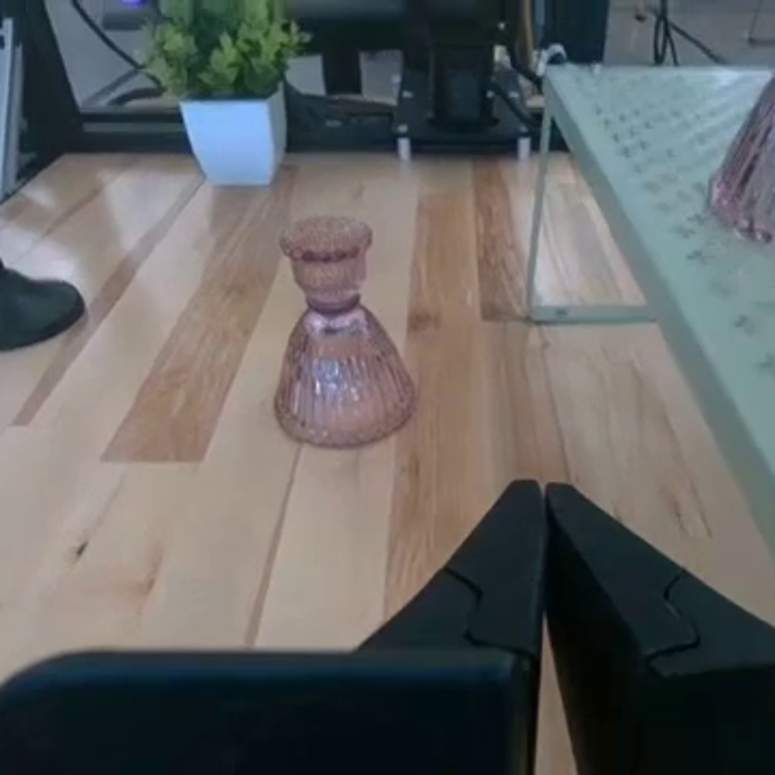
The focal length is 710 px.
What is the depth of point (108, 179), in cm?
56.7
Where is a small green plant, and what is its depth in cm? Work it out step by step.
Position in the image: (224, 41)
Opposite edges: (151, 49), (300, 49)
Size in the image = 300 - 151 = 149 px
True size ≈ 10.4 cm
Distance = focal length × true size / size in the image = 710 × 10.4 / 149 = 49.6 cm
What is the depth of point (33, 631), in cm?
24.4
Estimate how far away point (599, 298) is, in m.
0.429
